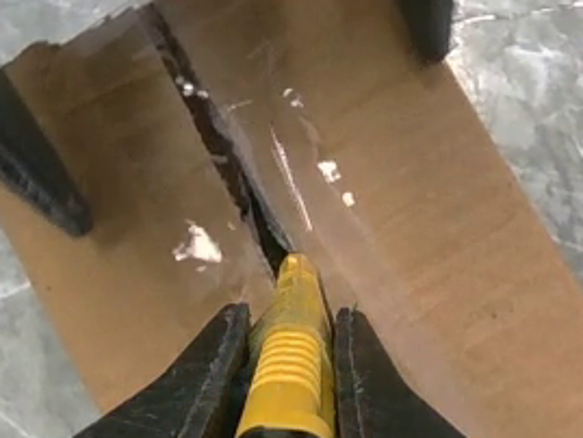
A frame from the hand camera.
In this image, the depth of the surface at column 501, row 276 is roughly 19.6cm.
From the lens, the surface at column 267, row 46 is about 20.3cm away.
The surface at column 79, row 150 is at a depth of 20.2cm.
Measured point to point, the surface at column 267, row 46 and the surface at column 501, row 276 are 7.7cm apart.
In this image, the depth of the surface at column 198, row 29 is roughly 20.4cm.
